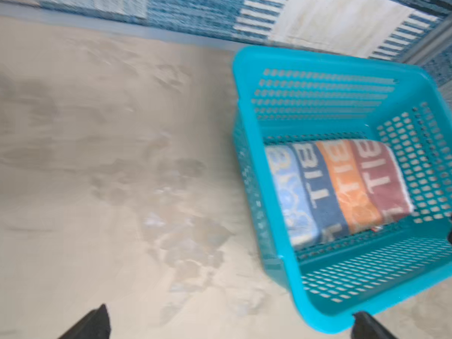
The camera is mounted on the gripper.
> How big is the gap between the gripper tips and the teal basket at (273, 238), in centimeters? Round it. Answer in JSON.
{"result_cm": 12}
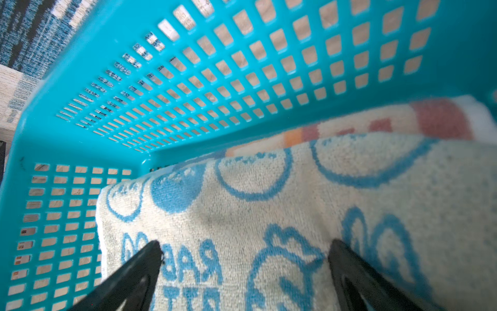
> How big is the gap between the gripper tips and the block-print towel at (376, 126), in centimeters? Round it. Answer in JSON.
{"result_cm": 9}
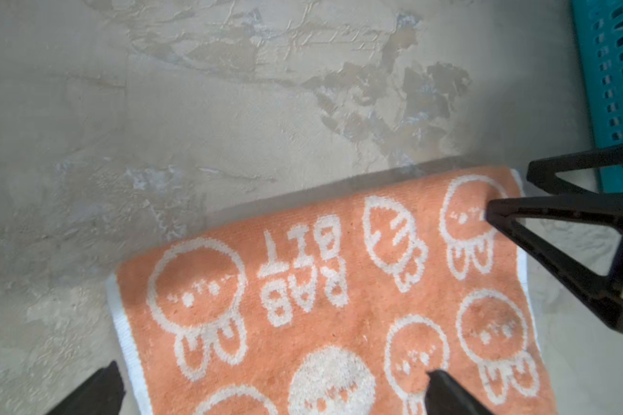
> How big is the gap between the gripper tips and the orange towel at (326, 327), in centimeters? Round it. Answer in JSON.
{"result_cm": 10}
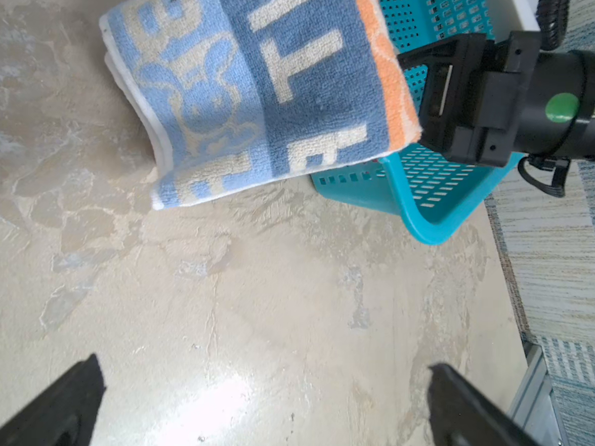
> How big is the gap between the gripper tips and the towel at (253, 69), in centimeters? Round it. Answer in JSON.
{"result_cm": 15}
